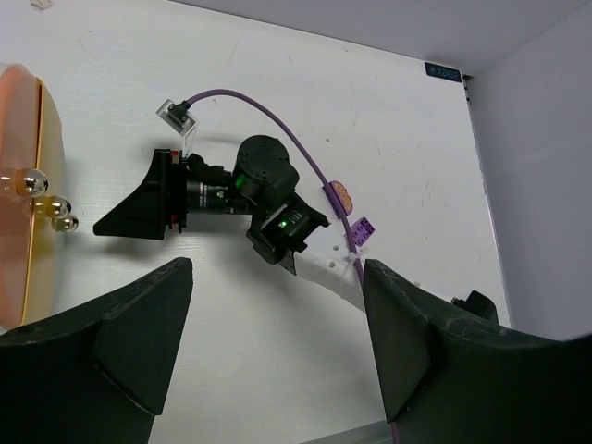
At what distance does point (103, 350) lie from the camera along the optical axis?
81 mm

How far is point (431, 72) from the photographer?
0.802 meters

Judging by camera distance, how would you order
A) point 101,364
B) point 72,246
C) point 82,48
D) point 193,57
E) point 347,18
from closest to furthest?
point 101,364 < point 72,246 < point 82,48 < point 193,57 < point 347,18

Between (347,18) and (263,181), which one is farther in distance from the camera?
(347,18)

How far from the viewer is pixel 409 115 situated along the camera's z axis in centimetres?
74.7

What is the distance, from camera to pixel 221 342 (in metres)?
0.511

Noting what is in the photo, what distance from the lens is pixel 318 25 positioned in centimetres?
66.8

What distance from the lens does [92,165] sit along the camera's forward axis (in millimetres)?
490

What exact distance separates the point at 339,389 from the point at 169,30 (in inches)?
24.70

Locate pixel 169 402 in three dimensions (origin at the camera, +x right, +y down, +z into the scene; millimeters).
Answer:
(-155, 231, 469)

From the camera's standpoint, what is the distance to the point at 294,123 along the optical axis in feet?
2.072

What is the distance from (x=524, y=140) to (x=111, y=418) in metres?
0.912

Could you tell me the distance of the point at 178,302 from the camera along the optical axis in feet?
0.439

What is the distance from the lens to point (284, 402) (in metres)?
0.528

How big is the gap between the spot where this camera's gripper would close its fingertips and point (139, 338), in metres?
0.063

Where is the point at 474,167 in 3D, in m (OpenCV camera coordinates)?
(0.411, -0.127, 0.797)

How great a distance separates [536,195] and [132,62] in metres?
0.804

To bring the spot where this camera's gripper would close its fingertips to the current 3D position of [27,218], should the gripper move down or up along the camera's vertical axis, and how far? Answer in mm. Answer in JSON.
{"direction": "up", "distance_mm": 22}

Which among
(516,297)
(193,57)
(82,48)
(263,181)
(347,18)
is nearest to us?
(263,181)

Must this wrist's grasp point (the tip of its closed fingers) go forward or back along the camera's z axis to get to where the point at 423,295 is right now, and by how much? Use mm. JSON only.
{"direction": "back", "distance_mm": 49}

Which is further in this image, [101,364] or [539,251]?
[539,251]

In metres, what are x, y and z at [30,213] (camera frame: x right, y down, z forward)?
(-0.204, -0.010, 0.284)

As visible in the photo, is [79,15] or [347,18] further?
[347,18]

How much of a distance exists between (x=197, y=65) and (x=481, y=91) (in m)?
0.678

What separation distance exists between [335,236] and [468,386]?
0.367 metres

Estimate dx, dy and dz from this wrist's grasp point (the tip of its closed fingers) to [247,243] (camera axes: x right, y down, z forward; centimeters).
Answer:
(-5.8, 1.1, 40.5)

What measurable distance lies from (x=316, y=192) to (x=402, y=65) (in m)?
0.377
